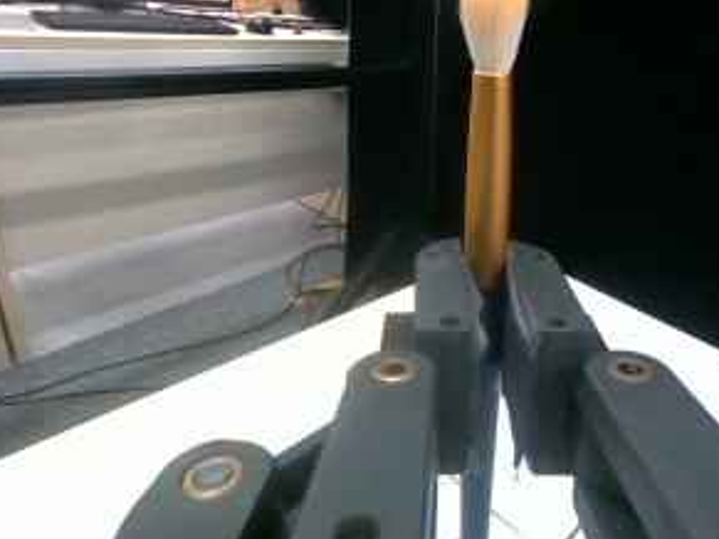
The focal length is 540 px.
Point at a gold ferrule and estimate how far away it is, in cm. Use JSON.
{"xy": [490, 139], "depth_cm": 9.2}
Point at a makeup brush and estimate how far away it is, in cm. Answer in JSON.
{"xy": [497, 45], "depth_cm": 8.9}
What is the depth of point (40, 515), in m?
0.286
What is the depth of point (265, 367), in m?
0.419
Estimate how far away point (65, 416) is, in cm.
120.3
